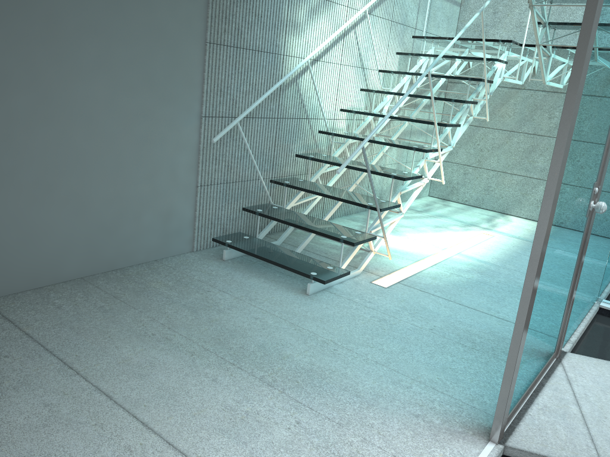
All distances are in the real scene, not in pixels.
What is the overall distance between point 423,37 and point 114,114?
9.19 ft

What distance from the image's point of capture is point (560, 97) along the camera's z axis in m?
4.81

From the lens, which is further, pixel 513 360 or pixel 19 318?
pixel 19 318

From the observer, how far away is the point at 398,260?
135 inches

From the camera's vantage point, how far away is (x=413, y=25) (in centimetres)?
463

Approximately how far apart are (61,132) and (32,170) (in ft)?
0.69

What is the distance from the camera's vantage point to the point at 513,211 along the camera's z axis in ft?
17.0

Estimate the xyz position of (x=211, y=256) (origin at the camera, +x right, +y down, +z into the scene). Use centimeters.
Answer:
(-55, 27, 314)

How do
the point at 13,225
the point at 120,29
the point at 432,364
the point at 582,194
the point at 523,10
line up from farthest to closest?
the point at 523,10
the point at 120,29
the point at 13,225
the point at 432,364
the point at 582,194

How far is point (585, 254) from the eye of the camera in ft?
7.40

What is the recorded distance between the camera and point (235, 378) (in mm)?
1910

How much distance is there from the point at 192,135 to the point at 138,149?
1.18 feet

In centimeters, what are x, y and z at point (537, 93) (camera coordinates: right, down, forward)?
(216, -109, 492)

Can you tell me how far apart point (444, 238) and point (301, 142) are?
136 cm

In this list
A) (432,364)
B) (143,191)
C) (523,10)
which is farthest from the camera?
(523,10)

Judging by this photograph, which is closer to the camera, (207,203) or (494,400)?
(494,400)

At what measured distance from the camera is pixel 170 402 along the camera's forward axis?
173 centimetres

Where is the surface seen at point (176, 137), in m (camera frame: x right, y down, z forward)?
(-0.70, -0.40, 2.89)

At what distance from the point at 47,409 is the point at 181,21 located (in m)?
1.95

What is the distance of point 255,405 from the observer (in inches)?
69.7

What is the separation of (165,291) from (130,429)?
1.03 meters

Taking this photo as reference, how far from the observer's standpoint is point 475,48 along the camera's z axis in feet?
15.5

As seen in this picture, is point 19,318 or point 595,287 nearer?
point 19,318
